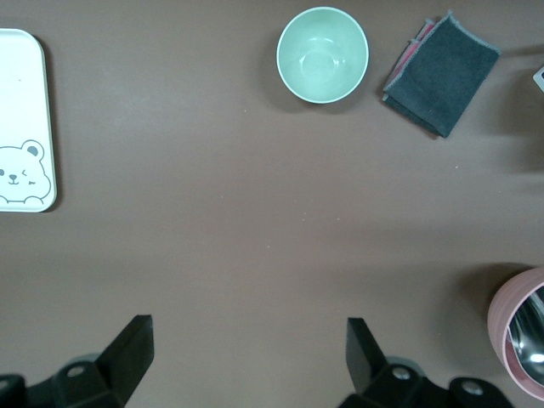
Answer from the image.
Q1. Is the pink cup at (503, 316) nearer to the point the photo was taken from than point (136, 349)?
A1. nope

Q2. Is point (490, 84) nearer to the point the photo was taken from than point (112, 354)?
A2. nope

Q3. Is point (335, 42) nearer to the point the photo was taken from than point (11, 274)?
A3. yep

Q4. how far is point (136, 349) from the pink cup at (503, 316) in real life
Use inches. Digits only.
A4. 19.9

Q5. Please report the distance between the lens and point (161, 85). Use inches. Digits only.
A5. 19.2

Q6. Is it more than 40 inches from the camera to point (361, 133)?
A6. nope

